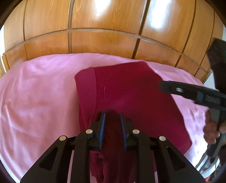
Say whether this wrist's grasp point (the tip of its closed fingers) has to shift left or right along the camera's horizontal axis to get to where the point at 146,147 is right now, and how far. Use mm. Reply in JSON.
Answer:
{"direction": "right", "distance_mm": 27}

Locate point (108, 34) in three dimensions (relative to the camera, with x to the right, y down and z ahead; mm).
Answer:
(-24, -338, 407)

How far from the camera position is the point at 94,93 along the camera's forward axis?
155 millimetres

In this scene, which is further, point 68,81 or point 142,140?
point 68,81

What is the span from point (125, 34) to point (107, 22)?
0.12 meters

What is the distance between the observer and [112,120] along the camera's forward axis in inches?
4.89

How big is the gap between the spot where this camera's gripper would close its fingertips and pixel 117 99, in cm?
3.7

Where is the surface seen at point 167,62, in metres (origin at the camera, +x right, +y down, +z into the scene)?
(0.416, -0.239, 0.536)

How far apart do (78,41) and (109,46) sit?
0.19 metres

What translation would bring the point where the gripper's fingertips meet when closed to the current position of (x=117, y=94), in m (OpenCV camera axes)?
(0.010, -0.034, 0.030)

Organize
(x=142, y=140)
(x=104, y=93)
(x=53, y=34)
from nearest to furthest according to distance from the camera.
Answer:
(x=142, y=140), (x=104, y=93), (x=53, y=34)

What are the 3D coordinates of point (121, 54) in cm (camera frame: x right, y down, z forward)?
(5.4, -24.9, 49.5)

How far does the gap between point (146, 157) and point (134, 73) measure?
188 mm

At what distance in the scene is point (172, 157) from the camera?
0.145ft

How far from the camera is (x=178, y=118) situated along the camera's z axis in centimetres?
14.1

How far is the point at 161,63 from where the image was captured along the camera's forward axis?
541 mm

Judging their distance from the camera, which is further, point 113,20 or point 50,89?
point 113,20

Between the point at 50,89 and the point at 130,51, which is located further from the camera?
the point at 130,51

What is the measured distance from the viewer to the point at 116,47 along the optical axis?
46.5cm

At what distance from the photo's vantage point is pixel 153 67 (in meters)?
0.40

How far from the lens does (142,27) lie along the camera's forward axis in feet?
1.22

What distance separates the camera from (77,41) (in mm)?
413

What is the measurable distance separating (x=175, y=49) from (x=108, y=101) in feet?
2.14

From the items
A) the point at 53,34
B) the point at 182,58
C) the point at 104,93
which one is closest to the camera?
the point at 104,93

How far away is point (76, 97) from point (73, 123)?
0.07 meters

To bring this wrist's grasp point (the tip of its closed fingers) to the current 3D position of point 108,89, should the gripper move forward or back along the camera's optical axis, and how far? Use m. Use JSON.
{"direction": "forward", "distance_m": 0.033}

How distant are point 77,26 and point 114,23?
20.6cm
